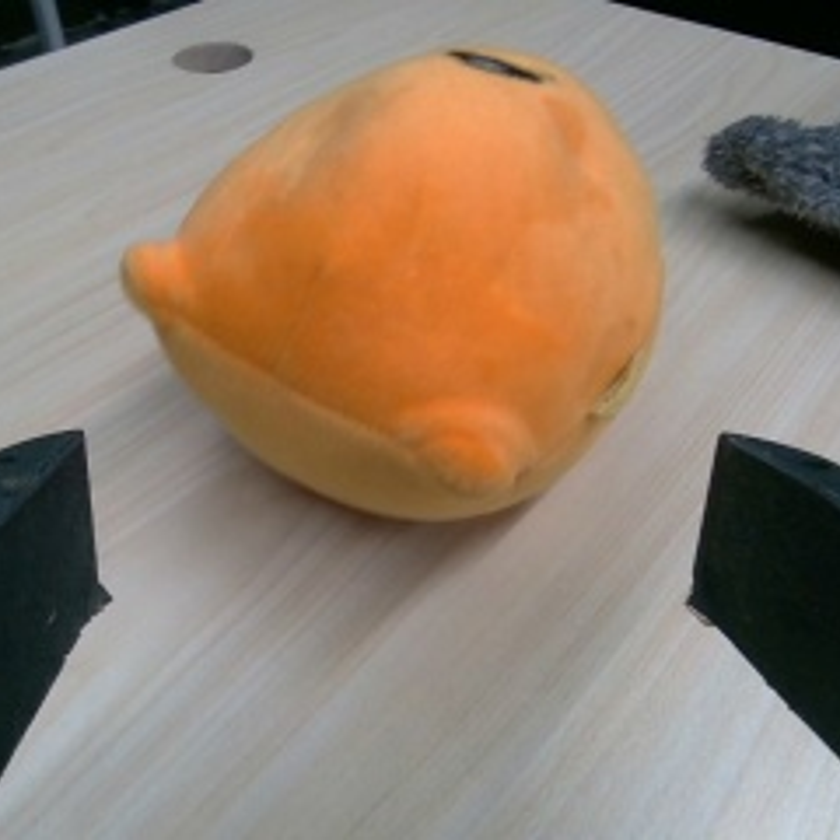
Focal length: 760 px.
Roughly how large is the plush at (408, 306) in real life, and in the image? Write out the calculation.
True size ≈ 12.5 cm
Opposite edges: (248, 447), (614, 126)
Apparent size = √((614 - 248)² + (447 - 126)²) = 487 px
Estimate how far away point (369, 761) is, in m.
0.179
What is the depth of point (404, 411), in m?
0.161
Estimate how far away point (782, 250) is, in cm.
31.9
